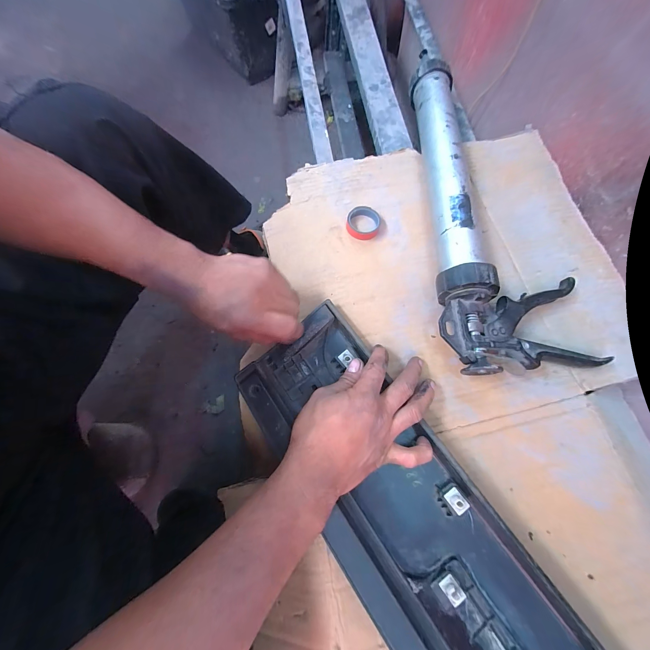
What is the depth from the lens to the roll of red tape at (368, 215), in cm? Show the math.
Edges: (346, 223), (381, 223)
Physical size across the line of sight ~ 4.9 cm
Size in pixels = 381 - 346 = 35 px
Focal length ~ 270 px
Depth = focal length * physical size / size in pixels = 270 * 4.9 / 35 = 37.8 cm
